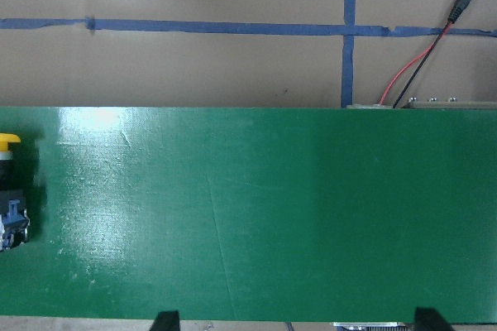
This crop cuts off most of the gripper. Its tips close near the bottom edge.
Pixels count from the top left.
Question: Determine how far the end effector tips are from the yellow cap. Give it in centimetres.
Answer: 23.9

